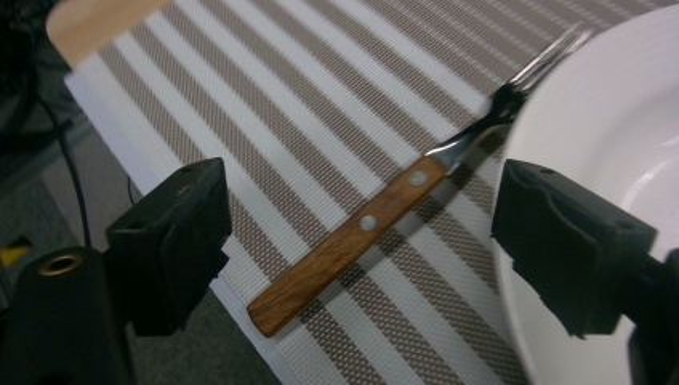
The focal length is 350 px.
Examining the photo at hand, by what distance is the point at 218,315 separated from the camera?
0.87 m

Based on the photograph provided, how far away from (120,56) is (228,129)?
0.10 m

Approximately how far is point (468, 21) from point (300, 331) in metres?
0.18

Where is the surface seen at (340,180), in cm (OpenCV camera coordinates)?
(0.0, -0.6, 16.8)

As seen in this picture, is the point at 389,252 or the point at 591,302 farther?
the point at 389,252

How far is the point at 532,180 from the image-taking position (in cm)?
8.7

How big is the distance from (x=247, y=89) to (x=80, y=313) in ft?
0.52

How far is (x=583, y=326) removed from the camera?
0.07m

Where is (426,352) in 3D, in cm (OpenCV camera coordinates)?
(3.5, 6.3, 13.8)

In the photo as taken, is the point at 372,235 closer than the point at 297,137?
Yes

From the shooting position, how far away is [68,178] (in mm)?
1072

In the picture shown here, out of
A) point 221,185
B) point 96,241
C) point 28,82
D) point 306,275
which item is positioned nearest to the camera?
point 221,185

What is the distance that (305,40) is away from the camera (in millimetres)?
200

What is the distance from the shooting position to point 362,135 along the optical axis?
0.17m

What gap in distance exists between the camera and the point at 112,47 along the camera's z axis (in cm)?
21.7

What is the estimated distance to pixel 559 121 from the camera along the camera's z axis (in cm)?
13.2

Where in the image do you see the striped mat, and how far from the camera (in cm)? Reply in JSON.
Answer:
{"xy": [321, 97], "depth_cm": 18.5}

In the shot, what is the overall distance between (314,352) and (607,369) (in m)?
0.11
